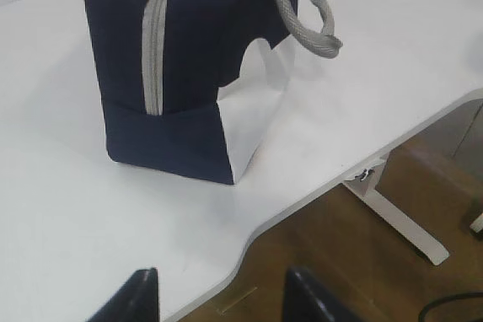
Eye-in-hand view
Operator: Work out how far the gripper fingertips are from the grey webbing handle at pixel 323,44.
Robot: About 11 inches
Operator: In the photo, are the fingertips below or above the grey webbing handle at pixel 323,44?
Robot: Below
